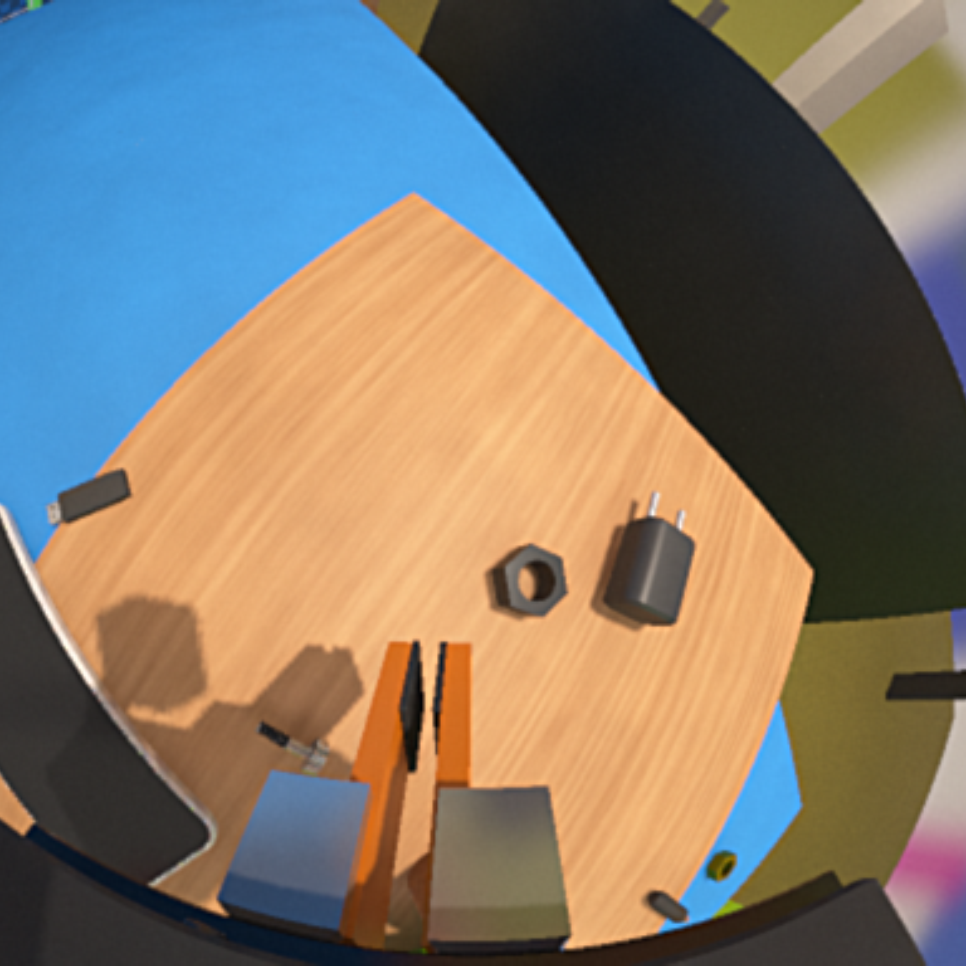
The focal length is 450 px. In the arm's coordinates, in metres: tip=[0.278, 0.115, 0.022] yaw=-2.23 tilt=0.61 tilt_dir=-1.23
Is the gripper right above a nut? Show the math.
Nut: pixel (544, 572)
Spot straight below the gripper: (384, 643)
Offset right in the image: about 0.064 m
Offset up in the image: about 0.028 m
Image right, in the arm's axes = (cos(yaw), sin(yaw)) = (cos(-2.23), sin(-2.23)) = (-0.612, -0.790)
Image up, in the arm's axes = (-sin(yaw), cos(yaw)) = (0.790, -0.612)
Move = offset right * image right + offset up * image up = 0.064 * (-0.612, -0.790) + 0.028 * (0.790, -0.612) = (-0.017, -0.068) m
Goal = tip + move = (0.278, 0.115) + (-0.017, -0.068) = (0.261, 0.047) m
Length of the move = sqrt((-0.017)^2 + (-0.068)^2) = 0.070 m
Lined up (within 0.02 m)? 0.070 >= 0.02, so no
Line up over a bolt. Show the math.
Bolt: pixel (308, 753)
Spot straight below the gripper: (384, 643)
Offset right in the image: about -0.029 m
Offset up in the image: about -0.039 m
Image right, in the arm's axes = (cos(yaw), sin(yaw)) = (cos(-2.23), sin(-2.23)) = (-0.612, -0.790)
Image up, in the arm's axes = (-sin(yaw), cos(yaw)) = (0.790, -0.612)
Move = offset right * image right + offset up * image up = -0.029 * (-0.612, -0.790) + (-0.039) * (0.790, -0.612) = (-0.013, 0.047) m
Goal = tip + move = (0.278, 0.115) + (-0.013, 0.047) = (0.265, 0.162) m
Length of the move = sqrt((-0.013)^2 + 0.047^2) = 0.049 m
Lined up to begin with (within 0.02 m)? 0.049 >= 0.02, so no
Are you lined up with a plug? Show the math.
Plug: pixel (650, 569)
Spot straight below the gripper: (384, 643)
Offset right in the image: about 0.105 m
Offset up in the image: about 0.027 m
Image right, in the arm's axes = (cos(yaw), sin(yaw)) = (cos(-2.23), sin(-2.23)) = (-0.612, -0.790)
Image up, in the arm's axes = (-sin(yaw), cos(yaw)) = (0.790, -0.612)
Move = offset right * image right + offset up * image up = 0.105 * (-0.612, -0.790) + 0.027 * (0.790, -0.612) = (-0.043, -0.099) m
Goal = tip + move = (0.278, 0.115) + (-0.043, -0.099) = (0.235, 0.016) m
Length of the move = sqrt((-0.043)^2 + (-0.099)^2) = 0.108 m
Lined up (within 0.02 m)? 0.108 >= 0.02, so no
